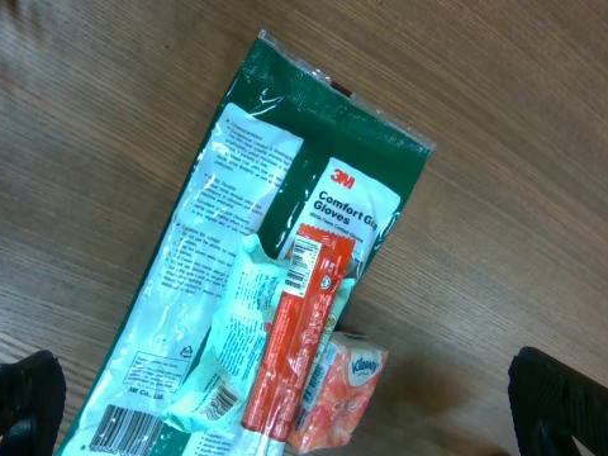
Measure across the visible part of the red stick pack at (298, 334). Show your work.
True span ≈ 2.7 cm
Opposite edges: (272, 326), (318, 341)
Span in pixels = sqrt((318 - 272)^2 + (341 - 326)^2) = 48 px
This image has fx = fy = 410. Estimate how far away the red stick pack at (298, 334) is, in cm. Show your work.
Distance = focal length * true span / span in pixels = 410 * 2.7 / 48 = 23.1 cm
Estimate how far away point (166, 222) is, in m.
0.256
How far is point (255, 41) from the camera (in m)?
0.253
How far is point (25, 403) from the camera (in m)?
0.073
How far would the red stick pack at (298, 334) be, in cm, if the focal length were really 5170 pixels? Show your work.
Distance = focal length * true span / span in pixels = 5170 * 2.7 / 48 = 290.8 cm
